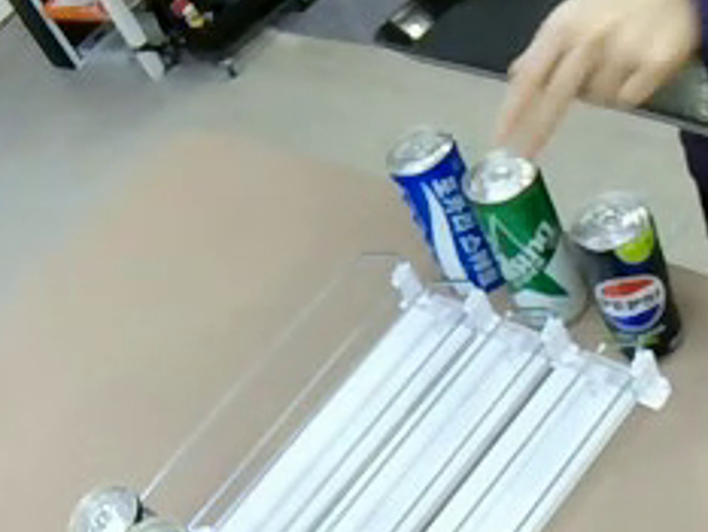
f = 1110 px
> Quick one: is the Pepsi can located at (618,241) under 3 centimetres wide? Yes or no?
no
